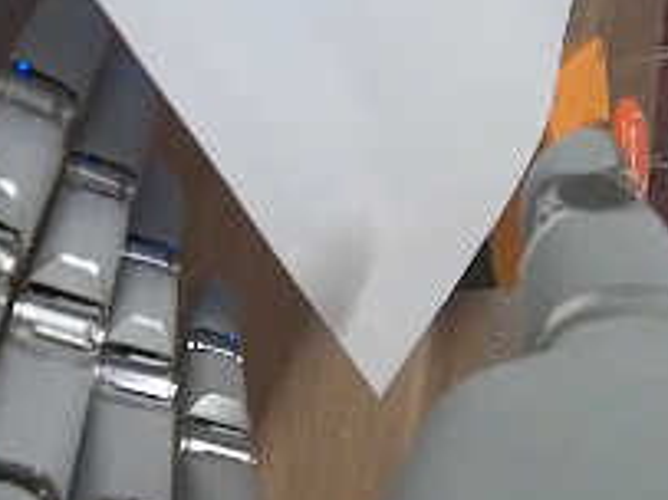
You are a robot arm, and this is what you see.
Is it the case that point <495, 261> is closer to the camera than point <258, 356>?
No.

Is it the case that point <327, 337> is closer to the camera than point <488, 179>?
No.

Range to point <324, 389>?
I'd estimate 10.8 inches.

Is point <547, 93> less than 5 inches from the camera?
No.

